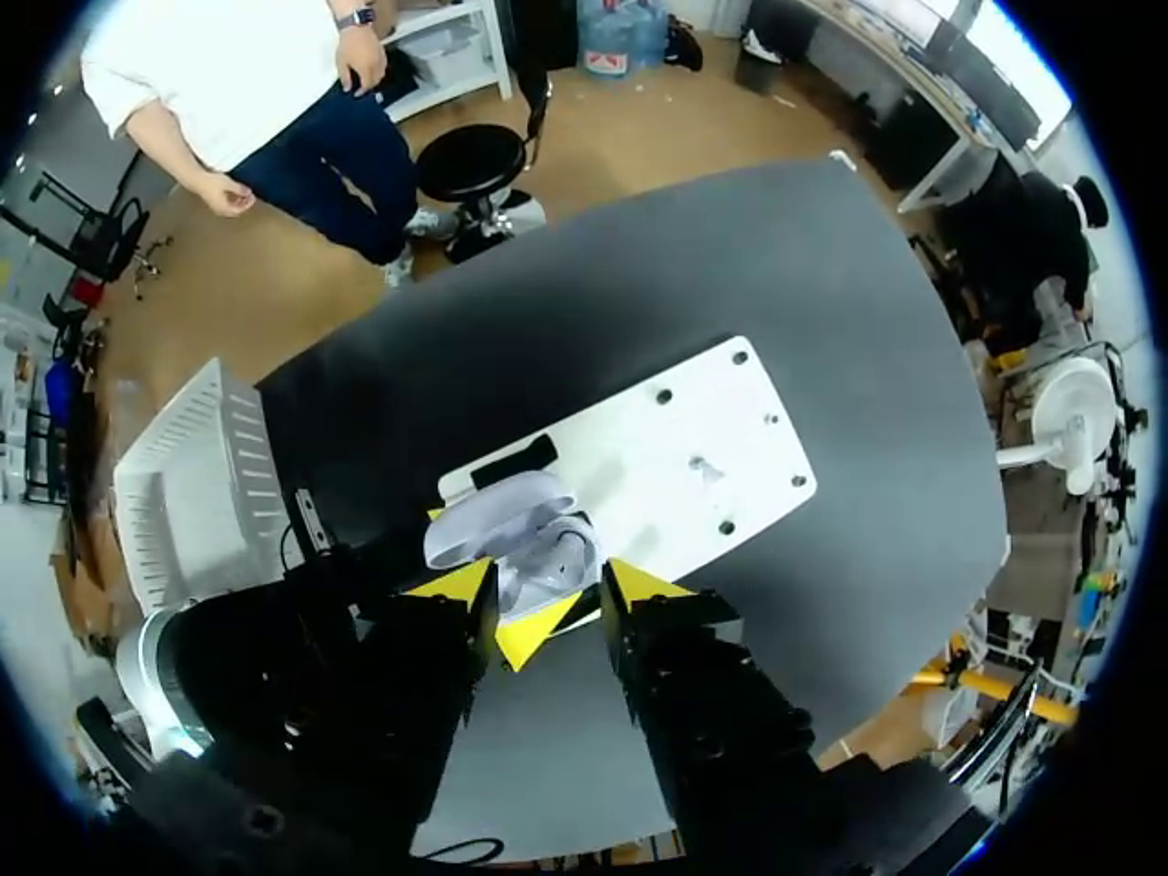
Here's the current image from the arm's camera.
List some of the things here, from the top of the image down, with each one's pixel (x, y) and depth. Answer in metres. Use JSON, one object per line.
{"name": "black office chair", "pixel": [475, 168], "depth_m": 0.845}
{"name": "white board with holes", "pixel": [683, 466], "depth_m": 0.302}

